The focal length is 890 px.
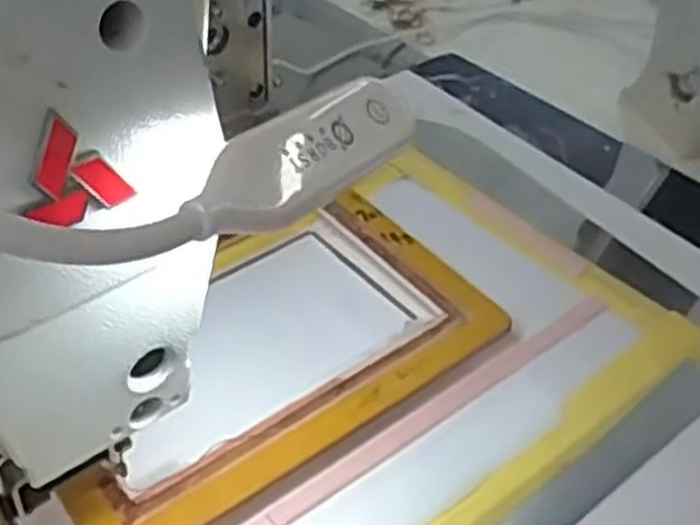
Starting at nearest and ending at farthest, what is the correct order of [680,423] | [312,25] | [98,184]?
[98,184], [680,423], [312,25]

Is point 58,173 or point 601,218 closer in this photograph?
point 58,173

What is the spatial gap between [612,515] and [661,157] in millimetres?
309

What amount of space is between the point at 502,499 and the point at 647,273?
6.91 inches

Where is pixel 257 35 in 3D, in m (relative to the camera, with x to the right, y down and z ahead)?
(-0.057, -0.141, 0.543)

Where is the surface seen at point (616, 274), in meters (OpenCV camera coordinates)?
(0.149, 0.006, 0.511)

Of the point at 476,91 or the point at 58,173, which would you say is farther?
the point at 476,91

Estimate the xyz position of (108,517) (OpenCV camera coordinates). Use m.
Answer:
(-0.099, 0.104, 0.367)

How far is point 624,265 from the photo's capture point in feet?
1.69

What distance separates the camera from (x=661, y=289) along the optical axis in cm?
50.2

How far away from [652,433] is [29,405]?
0.956 feet

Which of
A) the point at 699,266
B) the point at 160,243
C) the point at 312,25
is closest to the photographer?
the point at 160,243

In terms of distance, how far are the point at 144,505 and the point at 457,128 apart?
355 mm

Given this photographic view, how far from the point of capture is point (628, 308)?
49.4cm

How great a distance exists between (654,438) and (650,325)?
0.07 meters

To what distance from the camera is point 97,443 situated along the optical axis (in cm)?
31.4

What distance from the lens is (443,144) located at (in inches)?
23.89

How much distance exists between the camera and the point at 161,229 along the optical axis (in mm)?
216

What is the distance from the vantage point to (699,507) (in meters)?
0.42

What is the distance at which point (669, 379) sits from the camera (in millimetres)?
454

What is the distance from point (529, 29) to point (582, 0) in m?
0.08

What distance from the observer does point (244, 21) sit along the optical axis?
528 mm

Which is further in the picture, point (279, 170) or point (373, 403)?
point (373, 403)
